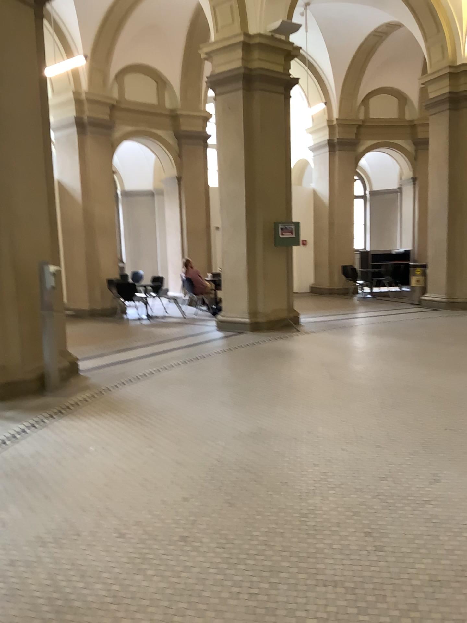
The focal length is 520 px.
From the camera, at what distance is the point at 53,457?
11.8 feet

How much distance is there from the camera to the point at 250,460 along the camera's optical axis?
3443 millimetres

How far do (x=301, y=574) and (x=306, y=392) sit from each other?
2708mm

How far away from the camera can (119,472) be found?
3316 millimetres

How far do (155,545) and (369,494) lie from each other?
122 cm

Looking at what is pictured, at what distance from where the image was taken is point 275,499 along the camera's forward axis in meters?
2.91

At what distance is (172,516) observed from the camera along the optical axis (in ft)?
9.05

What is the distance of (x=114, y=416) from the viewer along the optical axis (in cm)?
438

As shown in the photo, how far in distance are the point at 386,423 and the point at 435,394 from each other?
0.91 metres

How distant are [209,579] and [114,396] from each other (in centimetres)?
288

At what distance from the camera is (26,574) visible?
231 cm

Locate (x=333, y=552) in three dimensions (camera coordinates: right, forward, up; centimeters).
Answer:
(46, 239, -112)

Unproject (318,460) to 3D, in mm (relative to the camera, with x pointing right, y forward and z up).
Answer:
(554, 3410, -989)

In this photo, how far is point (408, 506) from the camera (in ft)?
9.12

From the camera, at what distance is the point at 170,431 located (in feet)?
13.2

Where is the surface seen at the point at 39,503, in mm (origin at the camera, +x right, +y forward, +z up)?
(-1113, 2947, -1104)
